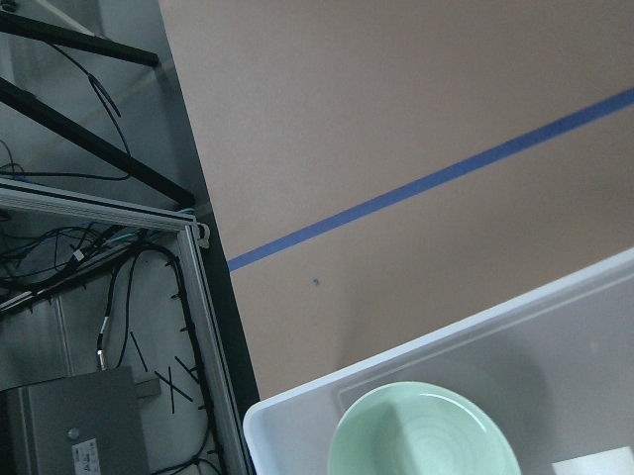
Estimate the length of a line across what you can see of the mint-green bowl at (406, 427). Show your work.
True size: about 11.3 cm
Opposite edges: (337, 428), (497, 428)
Size in the image = 497 - 337 = 160 px
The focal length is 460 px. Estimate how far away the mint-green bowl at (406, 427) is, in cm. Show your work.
Depth = focal length * true size / size in the image = 460 * 11.3 / 160 = 32.5 cm
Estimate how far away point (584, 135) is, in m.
0.299
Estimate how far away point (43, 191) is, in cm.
96.1
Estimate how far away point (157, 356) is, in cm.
132.9
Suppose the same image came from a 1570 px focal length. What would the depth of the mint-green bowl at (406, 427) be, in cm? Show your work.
Depth = focal length * true size / size in the image = 1570 * 11.3 / 160 = 110.9 cm
